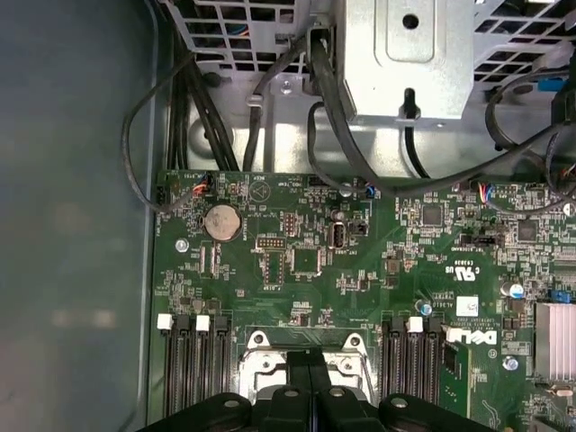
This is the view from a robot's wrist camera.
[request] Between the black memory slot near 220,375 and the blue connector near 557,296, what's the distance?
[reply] about 20.0 cm
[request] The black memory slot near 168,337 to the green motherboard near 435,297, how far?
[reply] about 15.3 cm
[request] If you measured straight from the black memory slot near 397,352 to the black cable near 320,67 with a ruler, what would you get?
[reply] about 15.9 cm
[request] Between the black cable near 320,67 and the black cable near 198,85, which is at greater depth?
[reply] the black cable near 198,85
